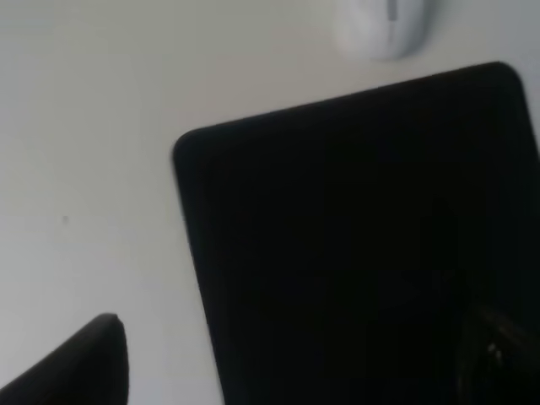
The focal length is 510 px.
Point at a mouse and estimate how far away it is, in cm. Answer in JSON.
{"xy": [387, 25], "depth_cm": 34.5}
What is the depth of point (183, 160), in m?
0.32
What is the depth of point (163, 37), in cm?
33.0
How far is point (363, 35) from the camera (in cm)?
34.3
